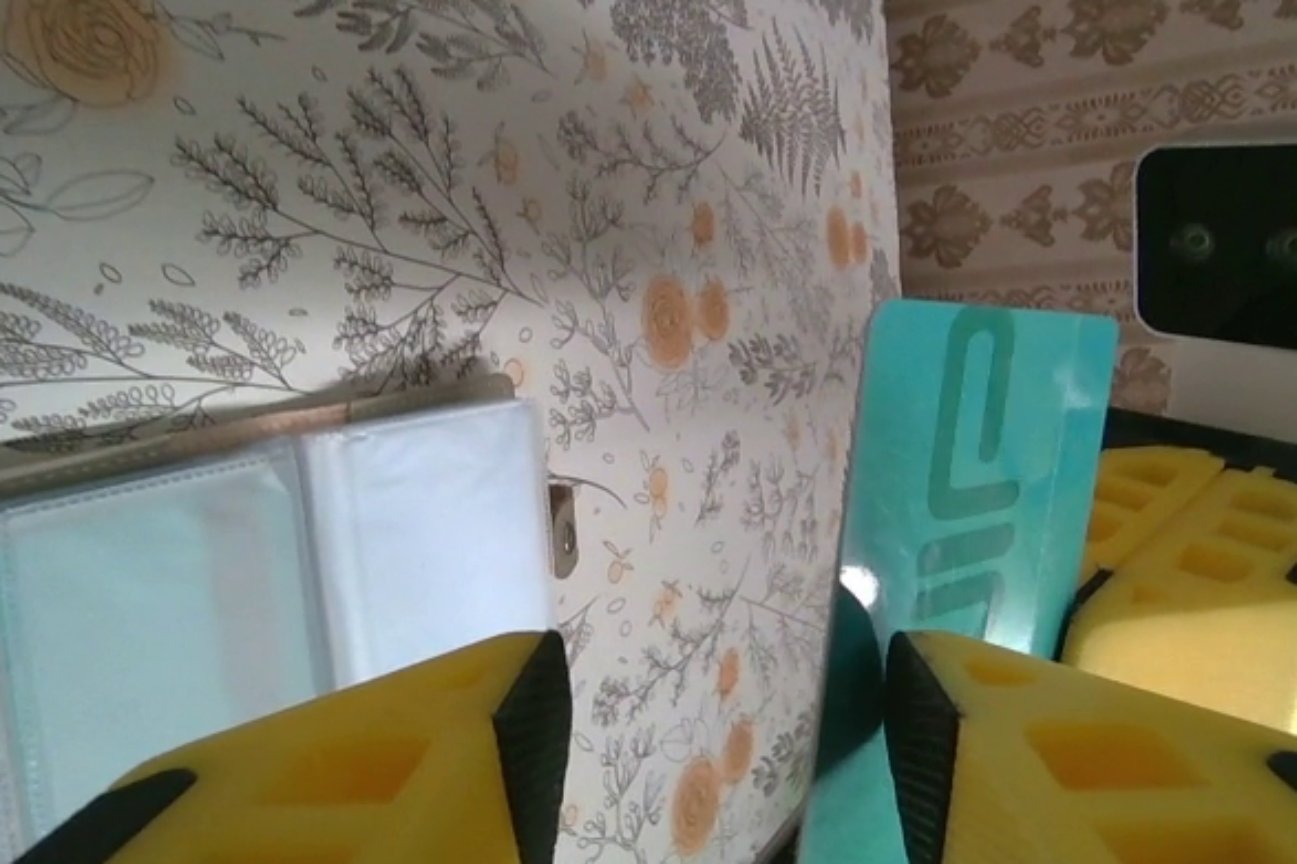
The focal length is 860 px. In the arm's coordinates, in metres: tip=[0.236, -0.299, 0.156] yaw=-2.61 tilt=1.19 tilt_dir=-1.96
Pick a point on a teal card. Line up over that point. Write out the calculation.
Teal card: pixel (977, 440)
Spot straight below the gripper: (85, 603)
Gap right in the picture ~ 0.013 m
Gap up in the picture ~ 0.024 m
Picture right, in the arm's axes = (cos(yaw), sin(yaw)) = (cos(-2.61), sin(-2.61)) = (-0.862, -0.507)
Picture up, in the arm's axes = (-sin(yaw), cos(yaw)) = (0.507, -0.862)
Move = gap right * picture right + gap up * picture up = 0.013 * (-0.862, -0.507) + 0.024 * (0.507, -0.862) = (0.001, -0.027) m
New position = tip + move = (0.236, -0.299) + (0.001, -0.027) = (0.237, -0.326) m
Length of the move = sqrt(0.001**2 + (-0.027)**2) = 0.027 m
Lined up before the move (within 0.02 m)? 0.027 >= 0.02, so no
